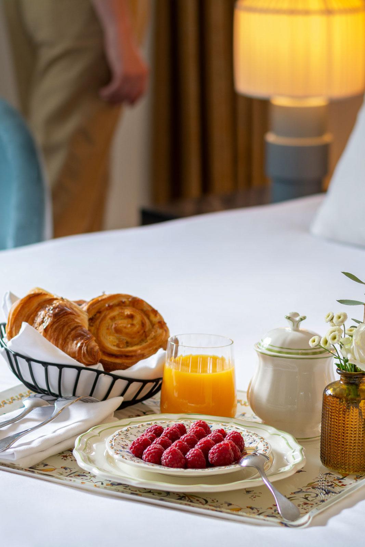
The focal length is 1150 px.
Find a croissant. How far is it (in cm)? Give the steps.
Position in the image: (55, 324)
Opposite edges: (17, 301), (99, 351)
Span in pixels = √((99 − 17)² + (351 − 301)²) = 96 px
Physical span ≈ 10.9 cm
Distance = focal length × physical span ÷ span in pixels = 1150 × 10.9 ÷ 96 = 130.6 cm
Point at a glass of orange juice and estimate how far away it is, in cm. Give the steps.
Position in the image: (199, 376)
Opposite edges: (196, 334), (202, 413)
Span in pixels = √((202 − 196)² + (413 − 334)²) = 79 px
Physical span ≈ 8.7 cm
Distance = focal length × physical span ÷ span in pixels = 1150 × 8.7 ÷ 79 = 126.6 cm
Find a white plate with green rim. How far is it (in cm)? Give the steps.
Position in the image: (158, 481)
Opposite edges: (75, 456), (304, 460)
Span in pixels = √((304 − 75)² + (460 − 456)²) = 229 px
Physical span ≈ 22.6 cm
Distance = focal length × physical span ÷ span in pixels = 1150 × 22.6 ÷ 229 = 113.5 cm
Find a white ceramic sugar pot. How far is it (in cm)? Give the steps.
Position in the image: (290, 379)
Opposite edges: (289, 314), (293, 435)
Span in pixels = √((293 − 289)² + (435 − 314)²) = 121 px
Physical span ≈ 13.1 cm
Distance = focal length × physical span ÷ span in pixels = 1150 × 13.1 ÷ 121 = 124.5 cm
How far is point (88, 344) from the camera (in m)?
1.281
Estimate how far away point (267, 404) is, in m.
1.248
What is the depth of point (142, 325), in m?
1.359
